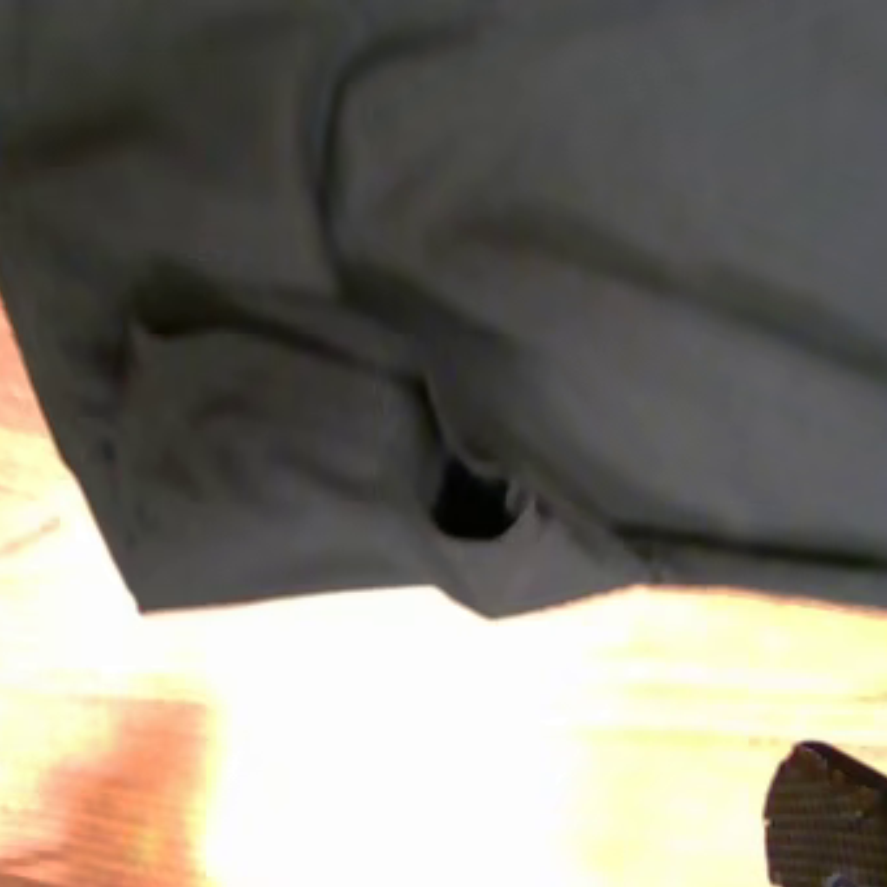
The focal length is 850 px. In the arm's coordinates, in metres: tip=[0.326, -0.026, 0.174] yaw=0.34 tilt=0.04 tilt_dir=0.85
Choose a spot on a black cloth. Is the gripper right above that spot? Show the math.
Black cloth: at (543, 301)
Going straight down, the gripper lands at: (357, 329)
Offset right in the picture ≈ 0.057 m
Offset up in the picture ≈ 0.008 m
Picture right, in the arm's axes = (cos(yaw), sin(yaw)) = (cos(0.34), sin(0.34)) = (0.943, 0.333)
Picture up, in the arm's axes = (-sin(yaw), cos(yaw)) = (-0.333, 0.943)
Move = offset right × picture right + offset up × picture up = 0.057 × (0.943, 0.333) + 0.008 × (-0.333, 0.943) = (0.051, 0.027) m
Goal = tip + move = (0.326, -0.026) + (0.051, 0.027) = (0.377, 0.001) m
Length of the move = √(0.051² + 0.027²) = 0.058 m
Lined up (within 0.02 m)? 0.058 ≥ 0.02, so no
